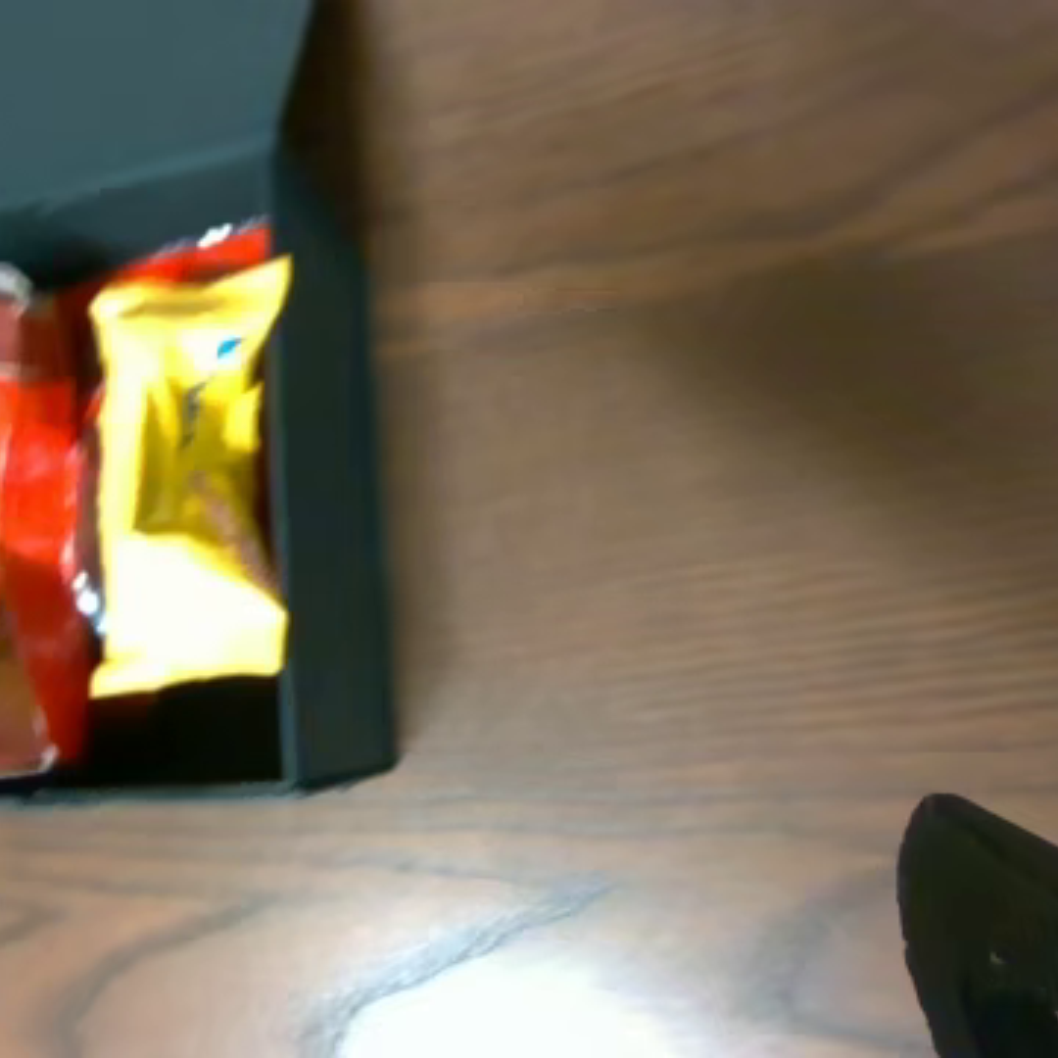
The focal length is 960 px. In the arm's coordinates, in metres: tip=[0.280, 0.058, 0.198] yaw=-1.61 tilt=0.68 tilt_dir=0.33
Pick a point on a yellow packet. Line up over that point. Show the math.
Yellow packet: pixel (189, 592)
Where the gripper would land: (613, 769)
Gap right in the image ~ -0.095 m
Gap up in the image ~ 0.045 m
Image right, in the arm's axes = (cos(yaw), sin(yaw)) = (cos(-1.61), sin(-1.61)) = (-0.039, -0.999)
Image up, in the arm's axes = (-sin(yaw), cos(yaw)) = (0.999, -0.039)
Move = gap right * image right + gap up * image up = -0.095 * (-0.039, -0.999) + 0.045 * (0.999, -0.039) = (0.049, 0.093) m
New position = tip + move = (0.280, 0.058) + (0.049, 0.093) = (0.329, 0.151) m
Length of the move = sqrt(0.049**2 + 0.093**2) = 0.105 m
Lined up before the move (within 0.02 m)? 0.105 >= 0.02, so no
